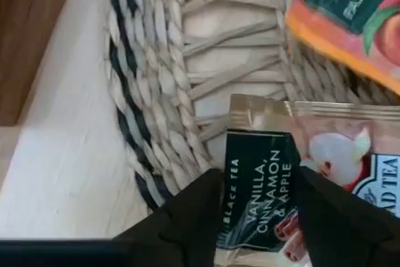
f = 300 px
the orange sachet at (x=399, y=23) side relative to gripper (left/right): right
hand move to the pale beige sachet at (x=342, y=161): right by 2 cm; up by 2 cm; back by 1 cm
Own-frame vertical TCP shift toward the orange sachet at (x=399, y=23): up
